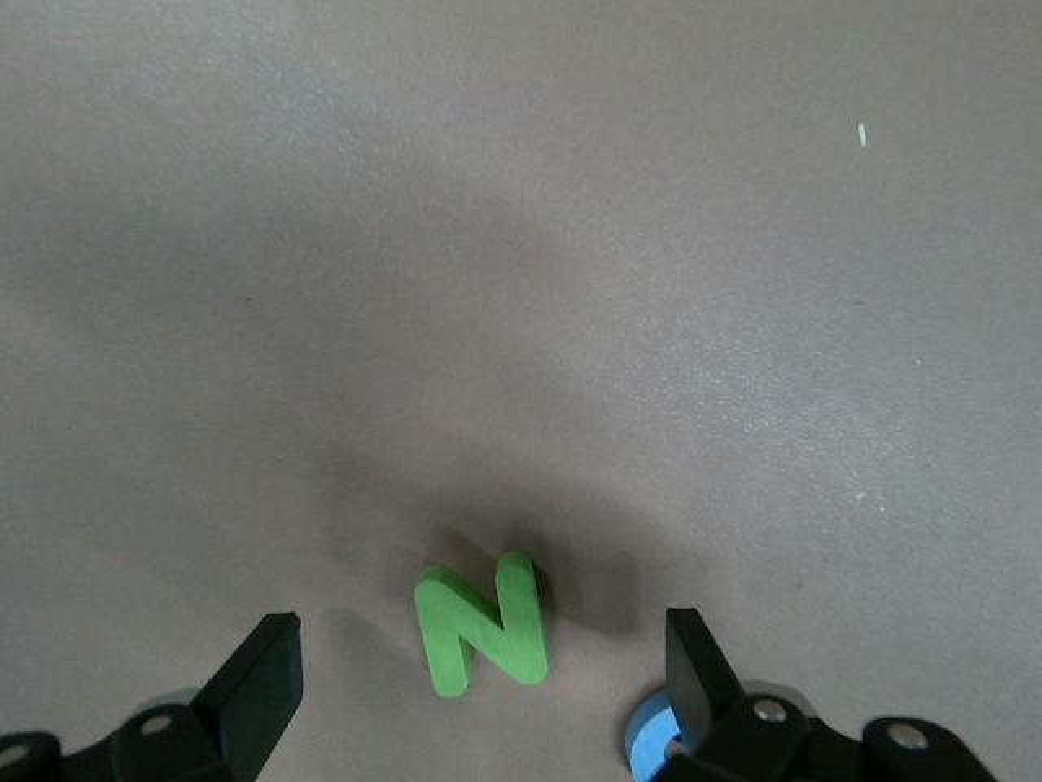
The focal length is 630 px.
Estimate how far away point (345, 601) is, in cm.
16.3
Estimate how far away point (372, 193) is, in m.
0.150
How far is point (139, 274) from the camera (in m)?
0.152
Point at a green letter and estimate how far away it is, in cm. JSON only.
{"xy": [461, 619], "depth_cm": 15.5}
